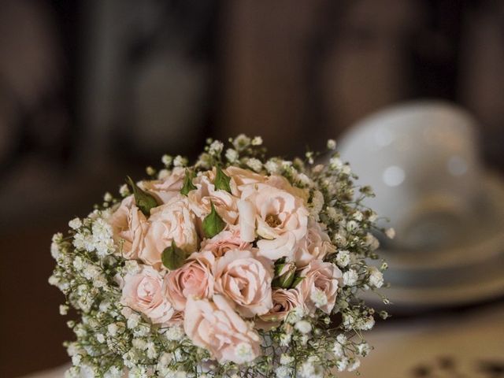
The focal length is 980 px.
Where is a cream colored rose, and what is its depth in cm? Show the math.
Position in the image: (220, 331)
Edge pixels: (187, 305), (257, 357)
Apparent size = sqrt((257 - 187)^2 + (357 - 305)^2) = 87 px
Physical size ≈ 4.1 cm
Depth = focal length * physical size / apparent size = 980 * 4.1 / 87 = 46.2 cm
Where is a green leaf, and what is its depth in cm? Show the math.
Position in the image: (142, 198)
Edge pixels: (127, 176), (150, 214)
Apparent size = sqrt((150 - 127)^2 + (214 - 176)^2) = 44 px
Physical size ≈ 2.2 cm
Depth = focal length * physical size / apparent size = 980 * 2.2 / 44 = 49.0 cm
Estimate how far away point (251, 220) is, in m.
0.466
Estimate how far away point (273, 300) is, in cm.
47.3
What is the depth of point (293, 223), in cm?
46.9
